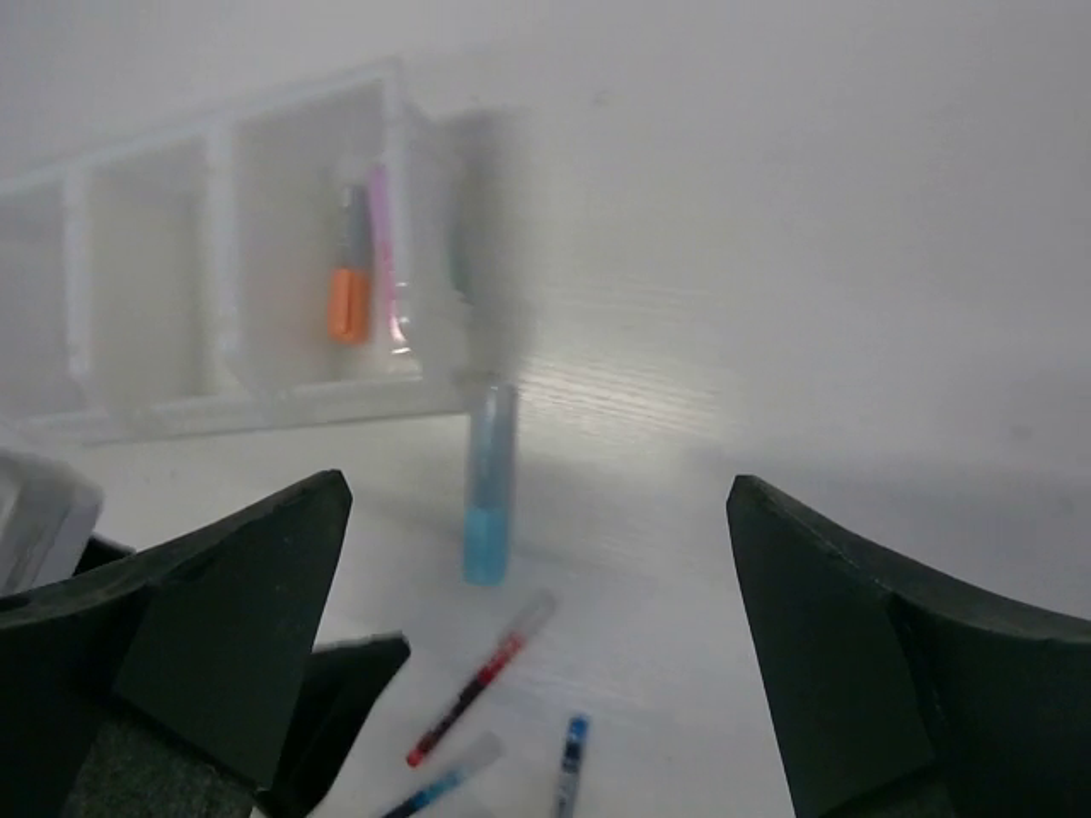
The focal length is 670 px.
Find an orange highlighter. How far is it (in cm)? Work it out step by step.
Location: (350, 285)
Endpoints: (348, 345), (353, 186)
Size in the image = √((353 − 348)² + (345 − 186)²) = 159 px
True size ≈ 10.1 cm
Distance from the camera = focal length × true size ÷ size in the image = 670 × 10.1 ÷ 159 = 42.6 cm
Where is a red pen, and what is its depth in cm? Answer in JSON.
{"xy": [536, 614], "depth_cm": 38.5}
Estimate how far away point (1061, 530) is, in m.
0.299
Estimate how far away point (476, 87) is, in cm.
40.6
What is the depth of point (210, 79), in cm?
48.1
